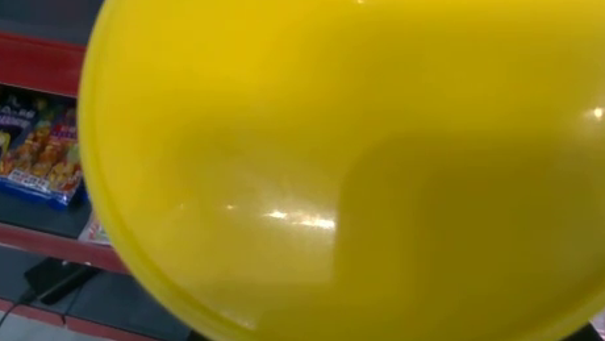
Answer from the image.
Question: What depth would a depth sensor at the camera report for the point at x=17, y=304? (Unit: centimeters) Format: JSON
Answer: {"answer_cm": 107.9}

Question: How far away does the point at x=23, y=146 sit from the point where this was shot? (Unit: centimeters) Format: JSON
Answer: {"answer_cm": 79.9}

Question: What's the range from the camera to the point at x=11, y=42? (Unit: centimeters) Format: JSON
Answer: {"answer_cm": 34.9}

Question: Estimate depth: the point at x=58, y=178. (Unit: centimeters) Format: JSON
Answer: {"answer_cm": 75.9}

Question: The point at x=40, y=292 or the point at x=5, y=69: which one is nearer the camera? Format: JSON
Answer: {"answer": "point at x=5, y=69"}

